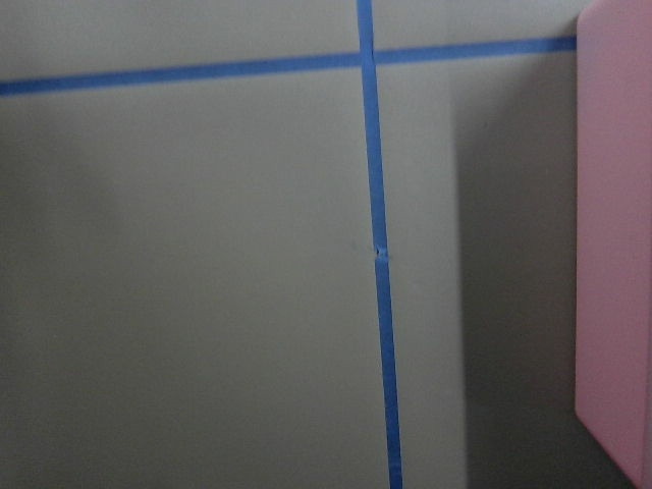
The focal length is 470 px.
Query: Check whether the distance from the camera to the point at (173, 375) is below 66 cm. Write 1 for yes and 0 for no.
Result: 1
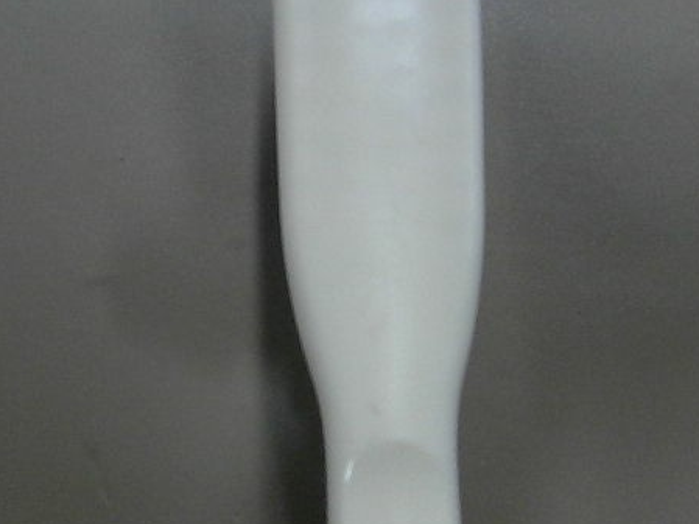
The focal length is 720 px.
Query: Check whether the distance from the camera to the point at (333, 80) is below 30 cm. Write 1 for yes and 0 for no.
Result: 1
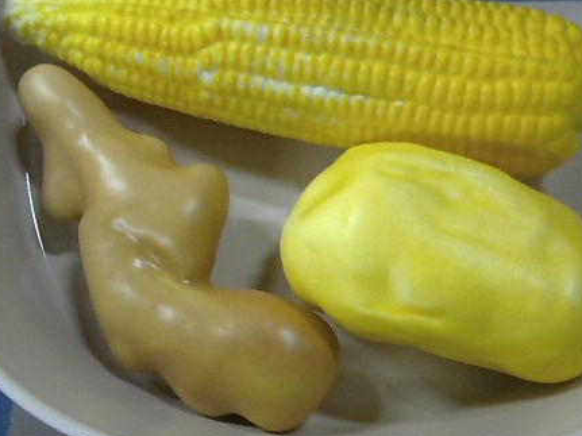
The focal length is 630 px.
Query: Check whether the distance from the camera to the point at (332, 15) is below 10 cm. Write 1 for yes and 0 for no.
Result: 0
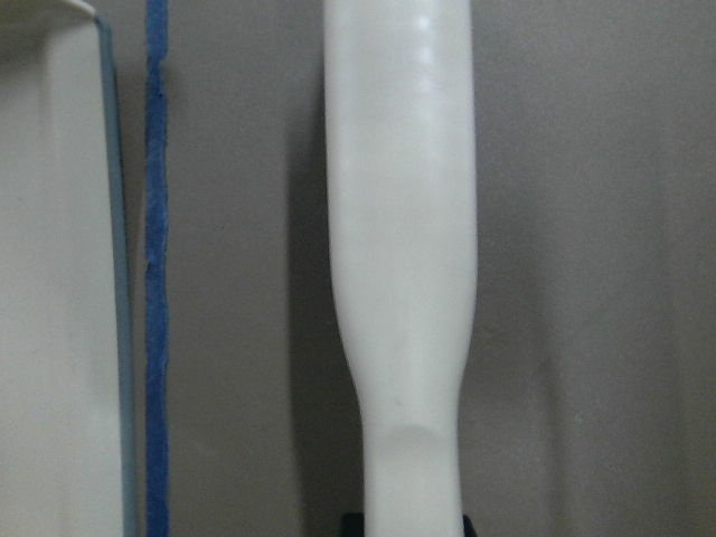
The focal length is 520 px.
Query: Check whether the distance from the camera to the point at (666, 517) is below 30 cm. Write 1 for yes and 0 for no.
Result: 1
